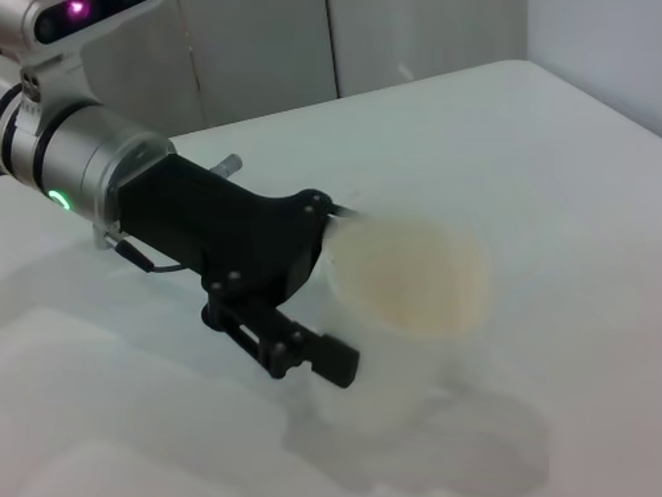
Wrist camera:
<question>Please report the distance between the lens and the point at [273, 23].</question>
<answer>I'd estimate 80.8 in.</answer>
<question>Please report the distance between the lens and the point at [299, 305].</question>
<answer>I'd estimate 21.0 in.</answer>
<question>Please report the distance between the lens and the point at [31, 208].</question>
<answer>I'd estimate 26.8 in.</answer>
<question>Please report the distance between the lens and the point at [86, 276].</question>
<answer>I'd estimate 23.0 in.</answer>
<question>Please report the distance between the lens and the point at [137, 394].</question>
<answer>I'd estimate 18.6 in.</answer>
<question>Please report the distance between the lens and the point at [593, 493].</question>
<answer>I'd estimate 15.3 in.</answer>
